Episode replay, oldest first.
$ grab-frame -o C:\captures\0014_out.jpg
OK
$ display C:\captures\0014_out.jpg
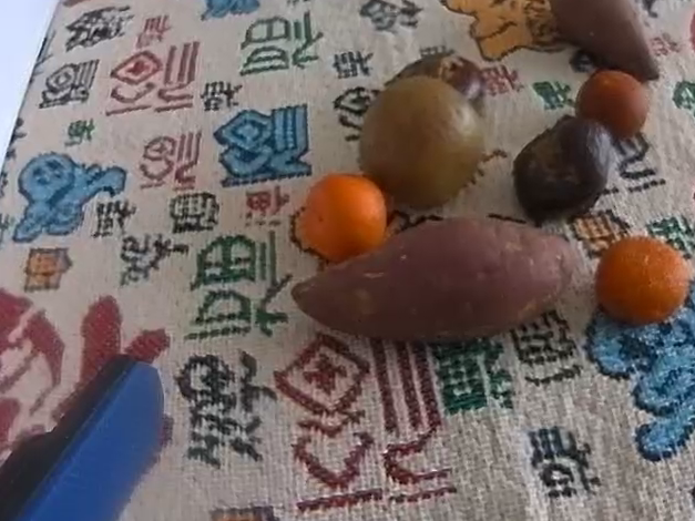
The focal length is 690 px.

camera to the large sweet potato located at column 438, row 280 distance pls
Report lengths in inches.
That's 8.4 in.

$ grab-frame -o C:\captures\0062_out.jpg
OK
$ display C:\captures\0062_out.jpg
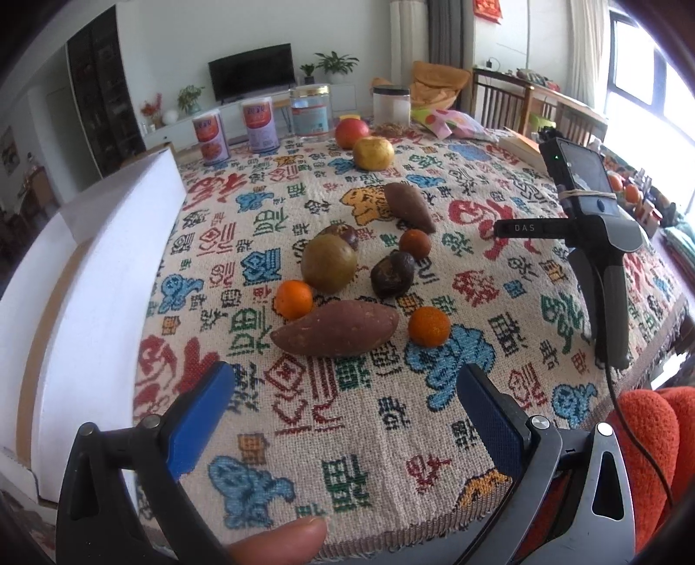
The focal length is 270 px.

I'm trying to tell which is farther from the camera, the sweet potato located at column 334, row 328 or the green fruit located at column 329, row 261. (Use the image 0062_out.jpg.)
It would be the green fruit.

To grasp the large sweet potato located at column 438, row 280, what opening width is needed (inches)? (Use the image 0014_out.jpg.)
About 1.6 in, judging by the image.

